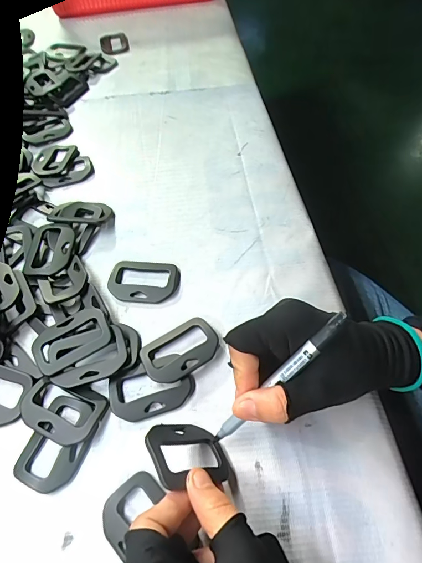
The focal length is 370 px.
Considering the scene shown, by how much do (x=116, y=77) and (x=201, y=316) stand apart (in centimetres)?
40.9

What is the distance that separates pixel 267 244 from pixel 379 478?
0.678 feet

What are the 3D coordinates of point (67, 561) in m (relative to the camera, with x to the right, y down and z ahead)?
(-0.088, 0.172, 0.225)

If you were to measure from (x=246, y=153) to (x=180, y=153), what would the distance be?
7.6 cm

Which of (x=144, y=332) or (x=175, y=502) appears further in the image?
(x=144, y=332)

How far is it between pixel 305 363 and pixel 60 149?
1.263ft

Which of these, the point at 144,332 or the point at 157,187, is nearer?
the point at 144,332

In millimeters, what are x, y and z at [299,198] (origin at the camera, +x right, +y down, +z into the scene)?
(92, -87, 381)

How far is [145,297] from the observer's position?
12.67 inches

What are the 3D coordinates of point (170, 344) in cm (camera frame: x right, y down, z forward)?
(-3.3, 5.1, 29.7)

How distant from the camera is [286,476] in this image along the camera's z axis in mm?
245

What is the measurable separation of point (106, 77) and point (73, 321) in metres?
0.409

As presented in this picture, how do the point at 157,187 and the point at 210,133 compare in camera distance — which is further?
the point at 210,133

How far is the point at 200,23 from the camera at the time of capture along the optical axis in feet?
1.887

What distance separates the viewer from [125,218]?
37.6 cm

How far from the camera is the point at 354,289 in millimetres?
455

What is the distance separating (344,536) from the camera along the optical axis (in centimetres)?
22.5

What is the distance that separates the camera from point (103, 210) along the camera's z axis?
374 millimetres

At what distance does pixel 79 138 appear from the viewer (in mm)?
454

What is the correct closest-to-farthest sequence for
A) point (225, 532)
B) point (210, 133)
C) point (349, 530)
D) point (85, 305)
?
1. point (225, 532)
2. point (349, 530)
3. point (85, 305)
4. point (210, 133)

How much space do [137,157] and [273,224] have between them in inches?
7.26

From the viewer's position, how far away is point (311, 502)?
0.236 m

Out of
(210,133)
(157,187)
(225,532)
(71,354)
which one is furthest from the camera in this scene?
(210,133)
